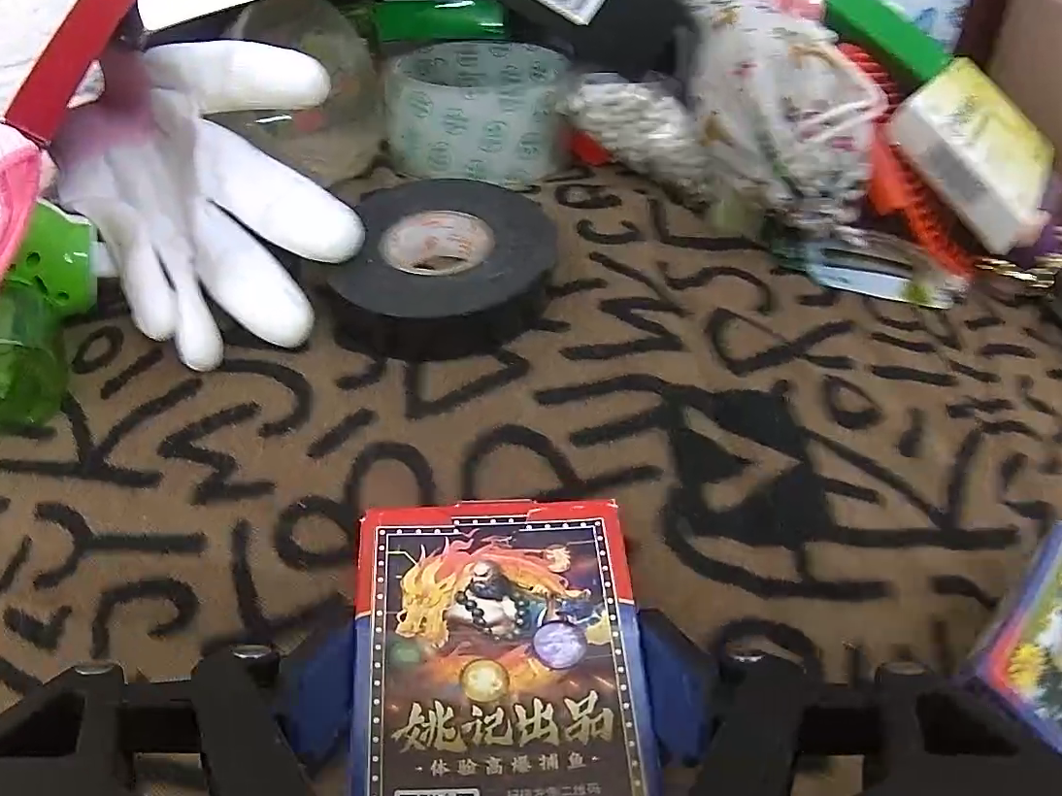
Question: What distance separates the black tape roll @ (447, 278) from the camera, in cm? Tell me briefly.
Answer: The camera is separated from the black tape roll @ (447, 278) by 21.1 cm.

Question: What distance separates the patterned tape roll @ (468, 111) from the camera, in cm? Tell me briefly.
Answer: The camera is separated from the patterned tape roll @ (468, 111) by 25.5 cm.

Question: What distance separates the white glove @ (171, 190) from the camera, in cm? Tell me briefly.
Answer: The camera is separated from the white glove @ (171, 190) by 21.9 cm.

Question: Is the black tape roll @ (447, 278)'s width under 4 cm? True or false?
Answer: False.

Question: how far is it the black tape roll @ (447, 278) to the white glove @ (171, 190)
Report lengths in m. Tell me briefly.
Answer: The black tape roll @ (447, 278) and the white glove @ (171, 190) sit about 0.105 m from each other.

